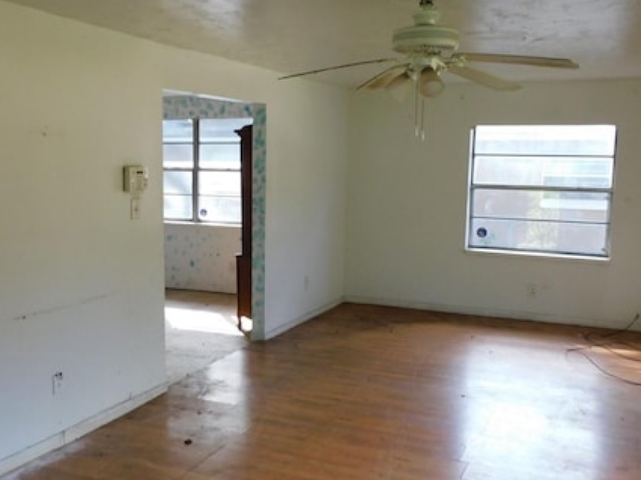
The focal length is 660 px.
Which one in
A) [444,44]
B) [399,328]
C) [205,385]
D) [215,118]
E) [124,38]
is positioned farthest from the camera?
[215,118]

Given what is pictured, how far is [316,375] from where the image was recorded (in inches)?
183

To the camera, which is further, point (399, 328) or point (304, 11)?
point (399, 328)

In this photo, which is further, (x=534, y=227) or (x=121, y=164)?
(x=534, y=227)

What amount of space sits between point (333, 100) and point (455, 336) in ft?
8.26

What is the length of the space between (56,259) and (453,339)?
3.53 meters

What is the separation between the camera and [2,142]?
9.71 ft

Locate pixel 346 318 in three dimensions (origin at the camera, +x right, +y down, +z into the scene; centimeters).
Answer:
(25, 76, 637)

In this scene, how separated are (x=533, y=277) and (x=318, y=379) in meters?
2.80

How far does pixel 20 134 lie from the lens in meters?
3.06

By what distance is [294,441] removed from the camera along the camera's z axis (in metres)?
3.54

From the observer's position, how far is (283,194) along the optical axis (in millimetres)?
5607

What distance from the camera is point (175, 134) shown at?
309 inches

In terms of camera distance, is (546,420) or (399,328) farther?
(399,328)

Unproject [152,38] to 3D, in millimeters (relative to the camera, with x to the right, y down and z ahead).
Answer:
(-986, -1184, 3809)

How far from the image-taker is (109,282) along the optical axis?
12.2 feet

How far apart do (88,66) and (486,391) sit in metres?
3.17

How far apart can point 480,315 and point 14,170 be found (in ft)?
15.7

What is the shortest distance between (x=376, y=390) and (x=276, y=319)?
1496 millimetres

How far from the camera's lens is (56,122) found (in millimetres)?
3263

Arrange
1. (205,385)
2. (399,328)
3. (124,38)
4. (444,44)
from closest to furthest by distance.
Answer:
(444,44) < (124,38) < (205,385) < (399,328)

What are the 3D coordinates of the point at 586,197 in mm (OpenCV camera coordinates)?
(2429, -386, 6200)

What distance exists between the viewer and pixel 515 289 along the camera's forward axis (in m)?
6.46
